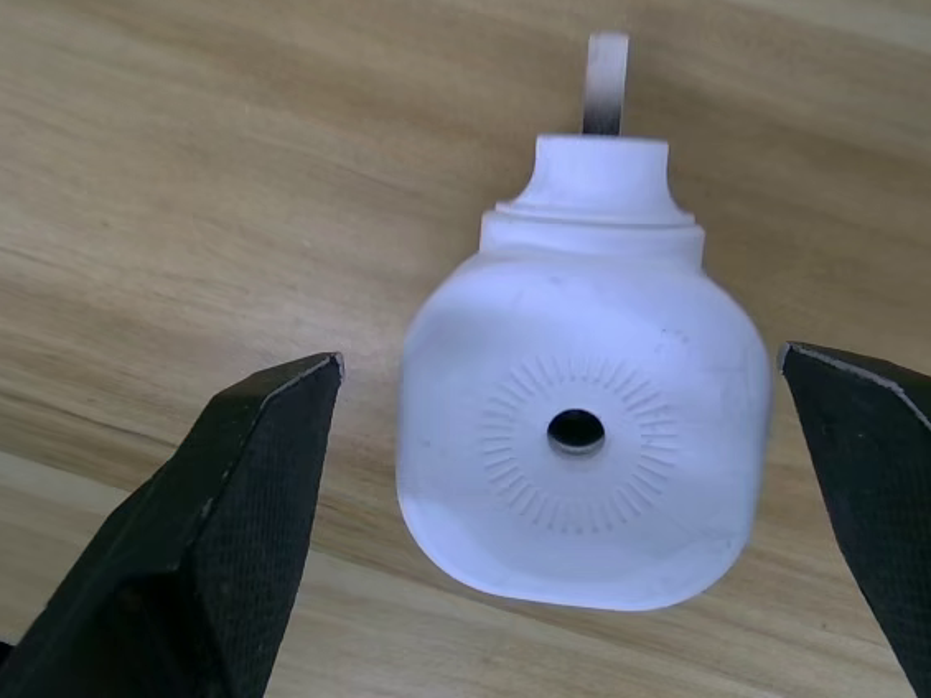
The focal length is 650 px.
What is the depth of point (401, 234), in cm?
12.8
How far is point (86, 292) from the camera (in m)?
0.136
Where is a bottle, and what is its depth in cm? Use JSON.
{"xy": [584, 394], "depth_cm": 8.5}
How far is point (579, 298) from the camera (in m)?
0.084
